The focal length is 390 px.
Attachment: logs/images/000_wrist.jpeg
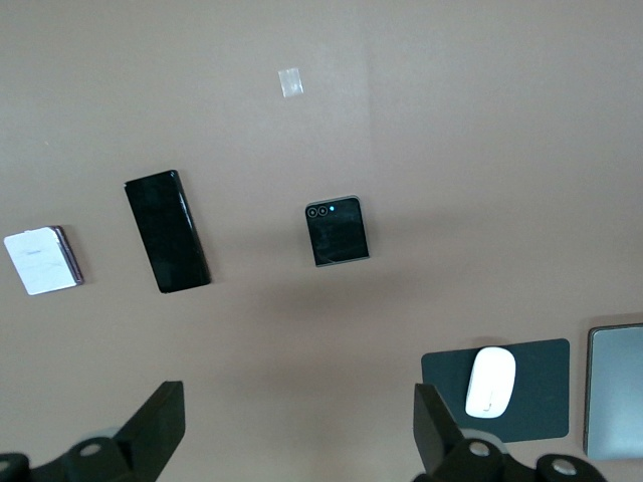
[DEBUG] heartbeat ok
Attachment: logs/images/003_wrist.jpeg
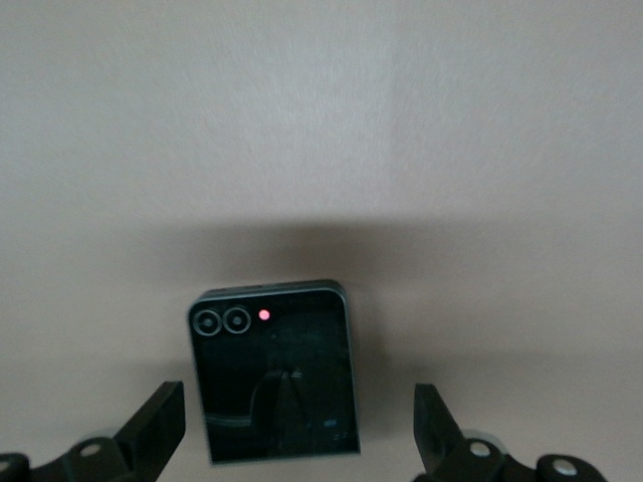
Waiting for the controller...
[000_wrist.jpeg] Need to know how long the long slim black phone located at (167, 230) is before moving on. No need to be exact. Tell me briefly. Around 16 cm, longest side.
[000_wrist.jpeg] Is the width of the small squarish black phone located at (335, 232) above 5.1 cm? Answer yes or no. yes
